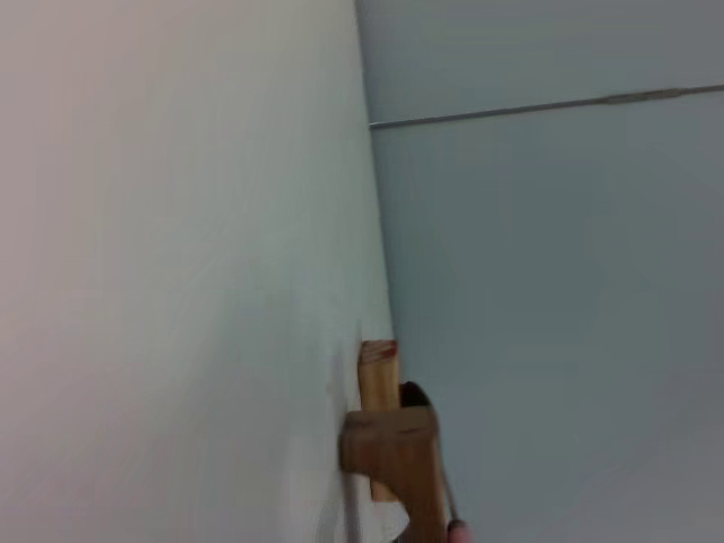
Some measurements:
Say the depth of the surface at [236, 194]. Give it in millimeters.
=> Looks like 132 millimetres.
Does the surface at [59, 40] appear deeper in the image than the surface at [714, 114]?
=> No
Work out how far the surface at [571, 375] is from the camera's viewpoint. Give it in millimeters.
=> Depth: 538 millimetres.
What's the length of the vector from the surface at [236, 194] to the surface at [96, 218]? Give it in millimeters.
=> Straight line: 58 millimetres.
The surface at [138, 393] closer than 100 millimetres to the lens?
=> Yes
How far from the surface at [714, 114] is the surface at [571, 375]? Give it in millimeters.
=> It's about 217 millimetres.
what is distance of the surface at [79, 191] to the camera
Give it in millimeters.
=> 73 millimetres from the camera.
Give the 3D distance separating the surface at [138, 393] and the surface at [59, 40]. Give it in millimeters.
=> About 40 millimetres.
